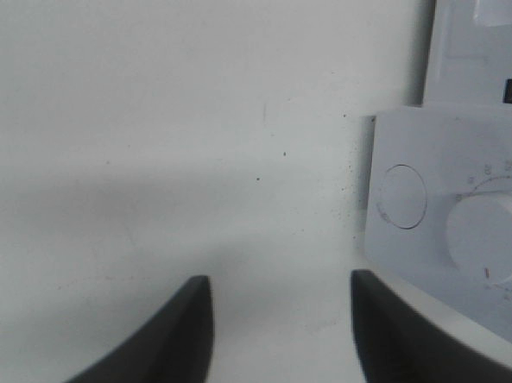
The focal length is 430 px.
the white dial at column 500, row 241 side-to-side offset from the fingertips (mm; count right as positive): +82
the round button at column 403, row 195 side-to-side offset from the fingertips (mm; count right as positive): +66
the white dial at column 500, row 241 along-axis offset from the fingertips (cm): 5.3
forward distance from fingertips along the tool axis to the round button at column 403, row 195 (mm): 120
